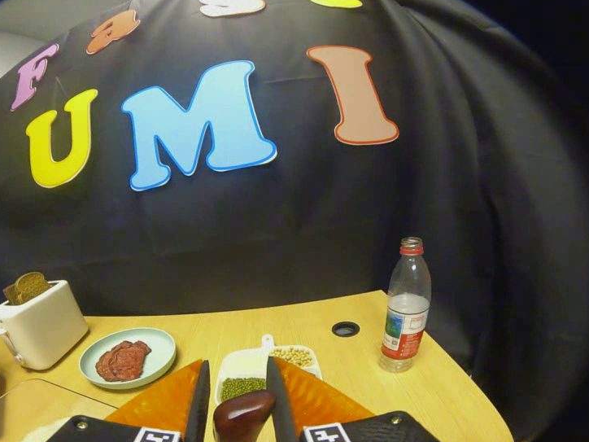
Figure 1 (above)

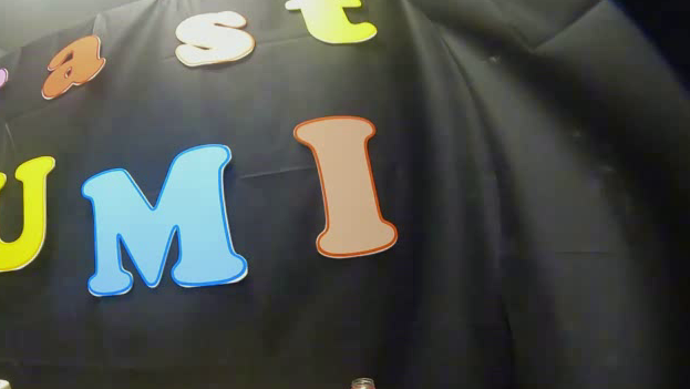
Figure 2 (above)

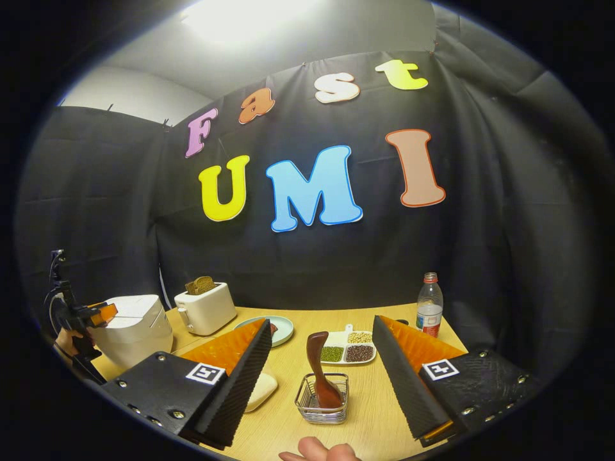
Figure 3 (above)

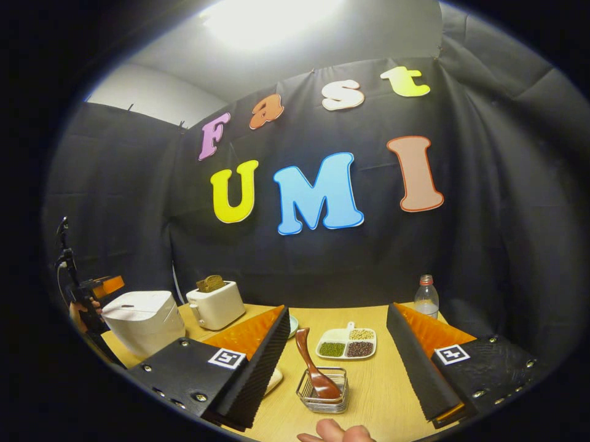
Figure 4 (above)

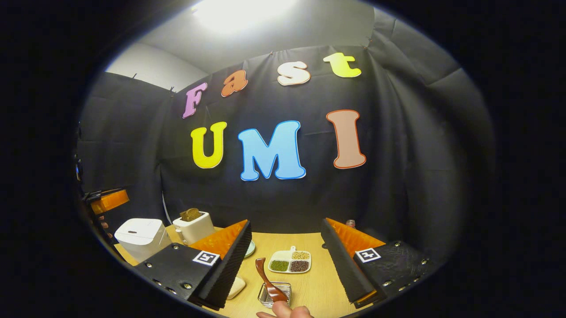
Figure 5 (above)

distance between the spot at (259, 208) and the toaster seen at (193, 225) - 0.368m.
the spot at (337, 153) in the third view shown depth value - 0.663m.
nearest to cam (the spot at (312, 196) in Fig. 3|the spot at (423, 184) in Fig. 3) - The spot at (423, 184) in Fig. 3.
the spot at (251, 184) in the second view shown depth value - 0.650m.
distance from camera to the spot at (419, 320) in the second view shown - 0.647m.
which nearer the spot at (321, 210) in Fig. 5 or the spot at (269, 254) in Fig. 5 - The spot at (269, 254) in Fig. 5.
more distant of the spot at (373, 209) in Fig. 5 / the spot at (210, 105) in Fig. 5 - The spot at (210, 105) in Fig. 5.
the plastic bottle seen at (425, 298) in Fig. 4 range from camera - 0.334m.
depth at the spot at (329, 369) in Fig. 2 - 0.597m.
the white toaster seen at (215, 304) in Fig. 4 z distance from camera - 0.616m.
